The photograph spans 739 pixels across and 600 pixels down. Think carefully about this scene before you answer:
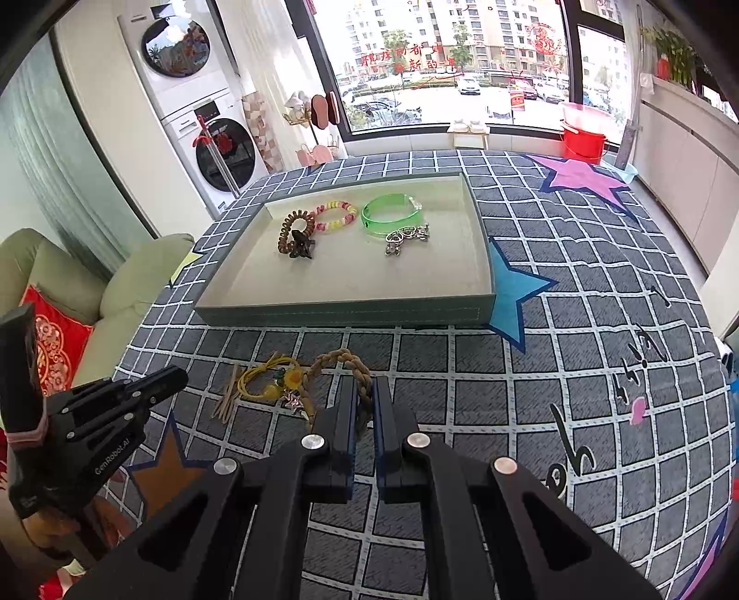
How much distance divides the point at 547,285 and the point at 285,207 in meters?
0.350

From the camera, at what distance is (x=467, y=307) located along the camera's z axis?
0.196 m

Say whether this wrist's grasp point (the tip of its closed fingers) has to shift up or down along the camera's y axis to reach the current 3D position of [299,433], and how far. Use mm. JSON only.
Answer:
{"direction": "down", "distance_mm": 50}

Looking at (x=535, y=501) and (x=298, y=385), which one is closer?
(x=535, y=501)

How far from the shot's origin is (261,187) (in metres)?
0.523

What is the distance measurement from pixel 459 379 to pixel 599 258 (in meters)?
0.209

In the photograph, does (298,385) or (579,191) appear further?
(579,191)

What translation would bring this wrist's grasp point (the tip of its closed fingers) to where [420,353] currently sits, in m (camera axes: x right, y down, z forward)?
(0.043, -0.008, 0.081)

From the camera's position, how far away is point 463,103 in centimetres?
145.4

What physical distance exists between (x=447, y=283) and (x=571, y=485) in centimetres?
19.3

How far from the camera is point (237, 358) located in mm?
250

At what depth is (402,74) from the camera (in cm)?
140.4

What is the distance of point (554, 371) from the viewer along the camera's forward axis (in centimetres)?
16.9

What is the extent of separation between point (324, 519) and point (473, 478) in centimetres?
13.5

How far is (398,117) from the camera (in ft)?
5.528

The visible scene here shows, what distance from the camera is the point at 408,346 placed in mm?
216

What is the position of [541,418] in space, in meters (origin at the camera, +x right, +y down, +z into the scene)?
(0.120, 0.069, 0.153)

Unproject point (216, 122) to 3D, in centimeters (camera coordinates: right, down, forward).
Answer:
(-86.1, -114.0, 122.8)

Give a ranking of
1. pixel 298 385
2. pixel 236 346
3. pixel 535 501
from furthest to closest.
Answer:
pixel 236 346
pixel 298 385
pixel 535 501

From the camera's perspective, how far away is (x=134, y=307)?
540mm

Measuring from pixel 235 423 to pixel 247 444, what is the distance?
24mm

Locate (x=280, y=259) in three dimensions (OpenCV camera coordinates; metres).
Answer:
(-0.097, -0.067, 0.326)

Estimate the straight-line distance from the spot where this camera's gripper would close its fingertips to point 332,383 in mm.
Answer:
87

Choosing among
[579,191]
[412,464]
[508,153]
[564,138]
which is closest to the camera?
[412,464]

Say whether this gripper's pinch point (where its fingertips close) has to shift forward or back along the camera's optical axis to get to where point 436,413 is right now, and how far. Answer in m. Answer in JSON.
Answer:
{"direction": "forward", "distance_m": 0.048}

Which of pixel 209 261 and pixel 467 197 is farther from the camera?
pixel 209 261

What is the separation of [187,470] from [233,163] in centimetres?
177.8
